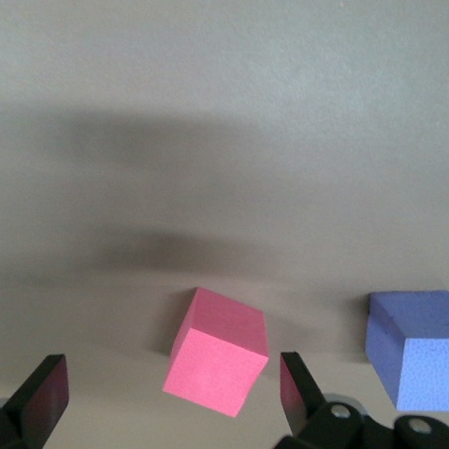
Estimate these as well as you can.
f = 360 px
To widen the gap between the pink block @ 220,355 and the blue block @ 430,350 by moving only the pink block @ 220,355, should it be shoved left or right in the image?
=> left
To set a block down between the pink block @ 220,355 and the blue block @ 430,350 in the image, which side of the blue block @ 430,350 should it go on, left or right?
=> left
